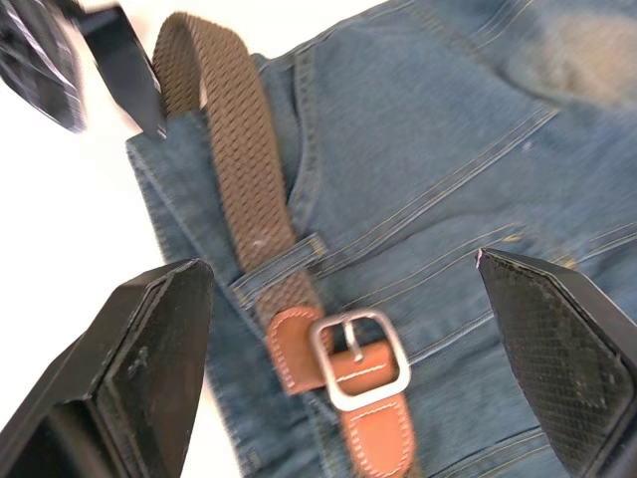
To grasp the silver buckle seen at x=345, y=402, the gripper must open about 3.4 cm.
